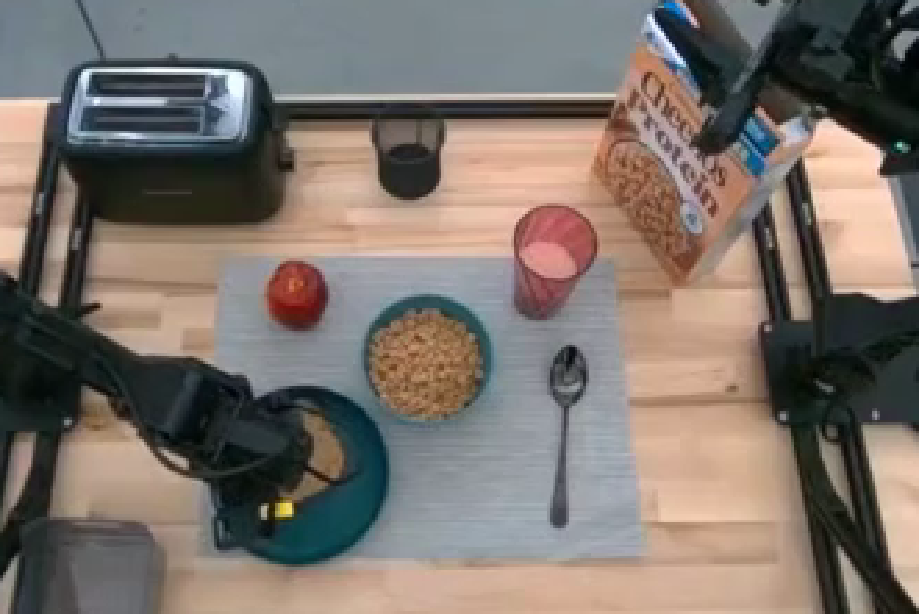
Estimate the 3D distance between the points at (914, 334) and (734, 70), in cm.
42.7
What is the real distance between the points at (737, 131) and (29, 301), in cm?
53.5
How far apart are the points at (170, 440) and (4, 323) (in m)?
0.17
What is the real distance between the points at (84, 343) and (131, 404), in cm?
6.6
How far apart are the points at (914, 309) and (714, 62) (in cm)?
42.8
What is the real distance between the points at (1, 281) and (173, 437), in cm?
19.4
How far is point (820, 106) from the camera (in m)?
0.61
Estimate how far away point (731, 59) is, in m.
0.59
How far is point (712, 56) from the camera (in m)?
0.61
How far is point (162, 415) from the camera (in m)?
0.75
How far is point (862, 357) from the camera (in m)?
0.90
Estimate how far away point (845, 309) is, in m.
0.91
